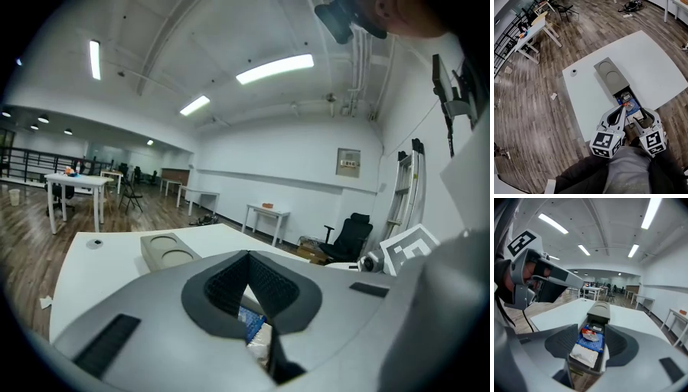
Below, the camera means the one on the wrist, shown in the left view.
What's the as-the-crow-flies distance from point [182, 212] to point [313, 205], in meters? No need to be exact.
The distance is about 3.32 m.
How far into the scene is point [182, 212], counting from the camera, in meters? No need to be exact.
3.03 m from the camera.
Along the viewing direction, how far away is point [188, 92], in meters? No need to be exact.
2.35 m or so.
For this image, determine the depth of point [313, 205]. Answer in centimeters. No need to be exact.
Point [313, 205] sits about 218 cm away.
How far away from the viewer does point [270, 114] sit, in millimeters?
The depth is 2647 mm.
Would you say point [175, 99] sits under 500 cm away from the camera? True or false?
true
